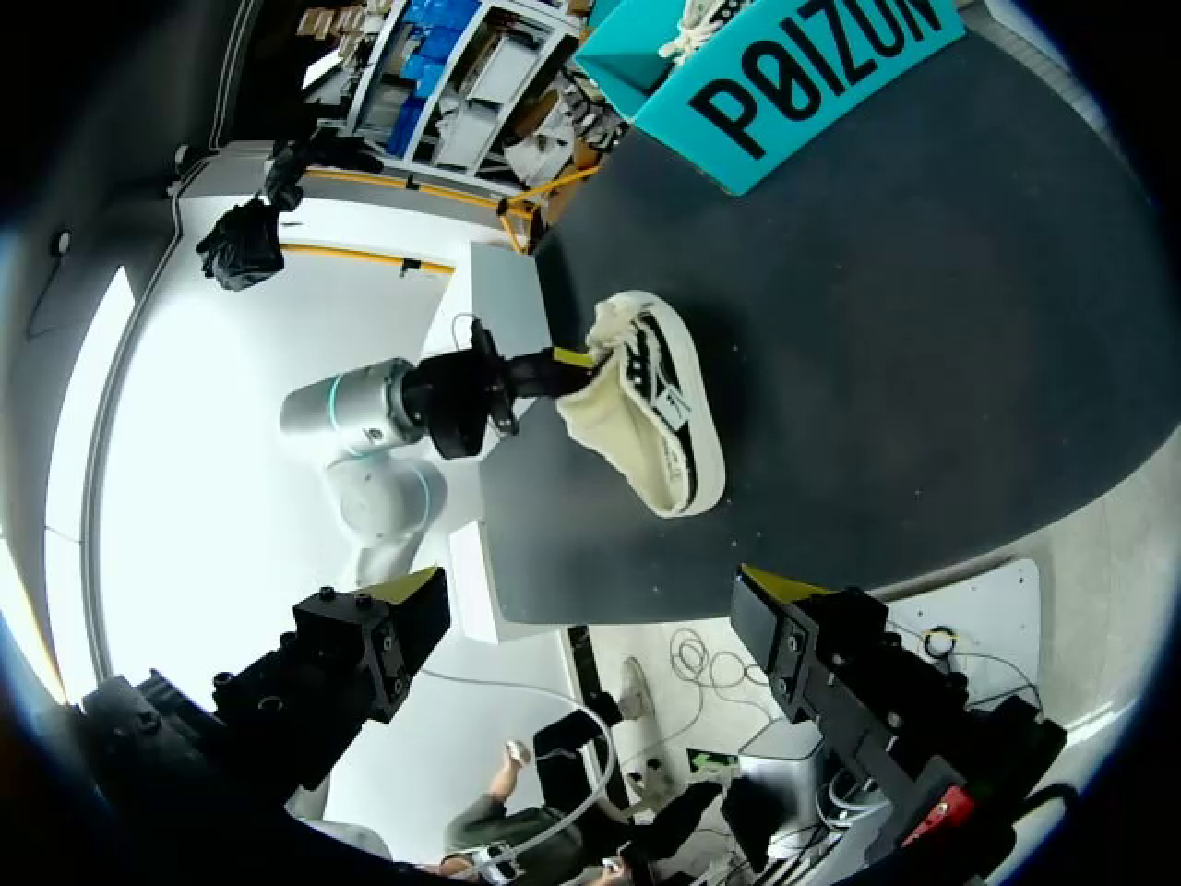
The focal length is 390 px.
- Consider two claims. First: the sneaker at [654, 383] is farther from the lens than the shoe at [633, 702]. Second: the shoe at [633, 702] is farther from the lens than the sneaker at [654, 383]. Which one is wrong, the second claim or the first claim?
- the first claim
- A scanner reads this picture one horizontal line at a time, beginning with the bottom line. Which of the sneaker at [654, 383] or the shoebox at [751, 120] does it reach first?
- the sneaker
